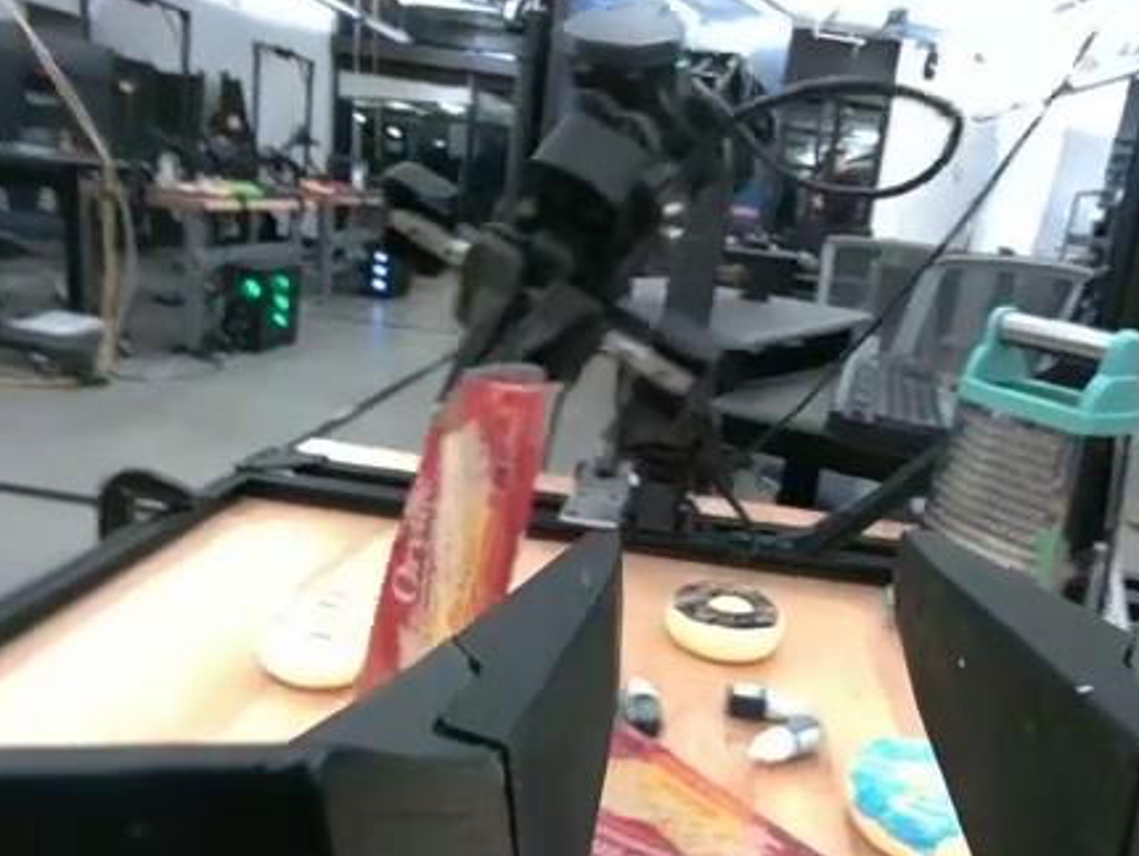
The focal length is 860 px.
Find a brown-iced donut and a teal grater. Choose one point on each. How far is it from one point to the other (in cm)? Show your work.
Brown-iced donut: pixel (719, 616), depth ≈ 59.9 cm
Teal grater: pixel (1026, 420), depth ≈ 59.8 cm
Offset across the image ≈ 25.4 cm
Depth offset = 59.9 - 59.8 = 0.1 cm
Distance = √(offset across the image² + depth offset²) = √(25.4² + 0.1²) = 25.4 cm
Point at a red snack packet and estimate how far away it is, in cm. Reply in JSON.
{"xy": [472, 491], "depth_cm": 33.6}
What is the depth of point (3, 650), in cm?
48.7
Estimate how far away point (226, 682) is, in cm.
49.0
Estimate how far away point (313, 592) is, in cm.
60.5
